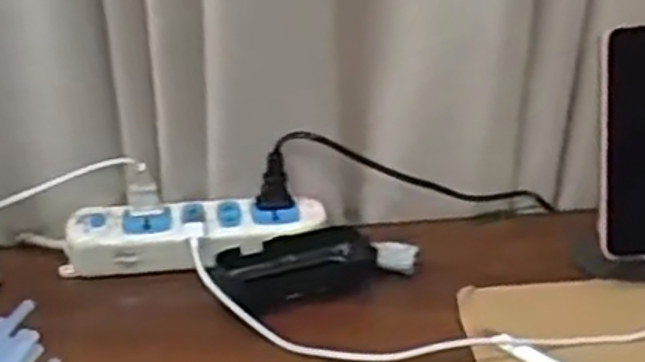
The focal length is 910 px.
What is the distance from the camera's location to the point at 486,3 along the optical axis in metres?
0.628

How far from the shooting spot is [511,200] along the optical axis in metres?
0.734

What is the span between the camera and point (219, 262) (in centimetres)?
62.5

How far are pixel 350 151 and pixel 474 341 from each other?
179 millimetres

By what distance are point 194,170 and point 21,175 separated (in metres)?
0.126

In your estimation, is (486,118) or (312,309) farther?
(486,118)

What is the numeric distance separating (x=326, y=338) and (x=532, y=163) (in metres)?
0.235

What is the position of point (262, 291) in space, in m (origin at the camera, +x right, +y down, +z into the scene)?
(-0.041, 0.076, 0.616)

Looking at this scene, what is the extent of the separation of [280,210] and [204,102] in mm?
98

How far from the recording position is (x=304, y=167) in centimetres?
68.3

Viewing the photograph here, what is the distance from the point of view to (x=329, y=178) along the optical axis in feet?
2.301

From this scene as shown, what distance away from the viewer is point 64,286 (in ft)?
2.088

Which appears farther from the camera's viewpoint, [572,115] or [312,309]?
[572,115]

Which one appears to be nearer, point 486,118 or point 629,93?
point 629,93

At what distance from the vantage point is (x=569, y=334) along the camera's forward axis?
58.3cm

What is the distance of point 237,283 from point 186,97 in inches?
5.37

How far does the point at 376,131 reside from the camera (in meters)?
0.684

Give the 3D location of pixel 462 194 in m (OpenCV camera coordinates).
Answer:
(0.109, 0.011, 0.714)

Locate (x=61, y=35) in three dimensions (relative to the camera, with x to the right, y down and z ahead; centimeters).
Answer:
(-17.2, -9.6, 60.6)

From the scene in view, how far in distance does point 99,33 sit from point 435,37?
231 millimetres

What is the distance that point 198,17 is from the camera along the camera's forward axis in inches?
23.86
